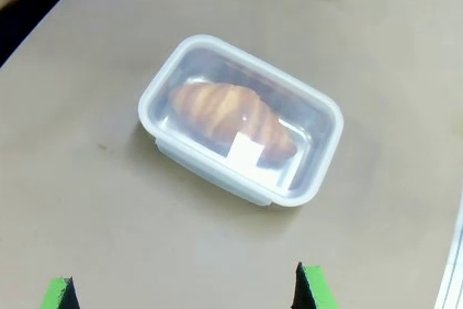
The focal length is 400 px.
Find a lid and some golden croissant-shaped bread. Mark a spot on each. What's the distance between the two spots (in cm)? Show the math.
Lid: at (239, 121), depth ≈ 40.3 cm
Golden croissant-shaped bread: at (219, 112), depth ≈ 40.6 cm
Difference across the image ≈ 2.2 cm
Depth difference = 40.6 − 40.3 = 0.3 cm
Total distance = √(difference across the image² + depth difference²) = √(2.2² + 0.3²) = 2.2 cm
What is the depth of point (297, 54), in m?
0.489
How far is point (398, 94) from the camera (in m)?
0.482
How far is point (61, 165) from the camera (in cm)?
41.3
